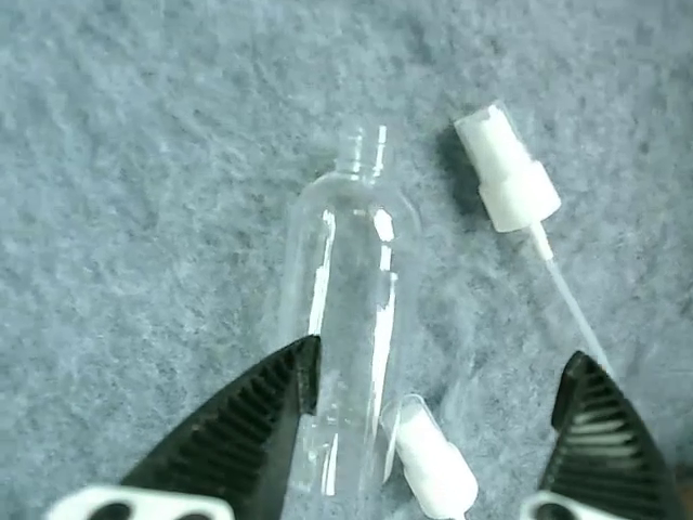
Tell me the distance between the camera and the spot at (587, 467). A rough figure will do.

8 centimeters.

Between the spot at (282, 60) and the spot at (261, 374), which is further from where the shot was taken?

The spot at (282, 60).

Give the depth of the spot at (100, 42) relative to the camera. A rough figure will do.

14 centimeters.

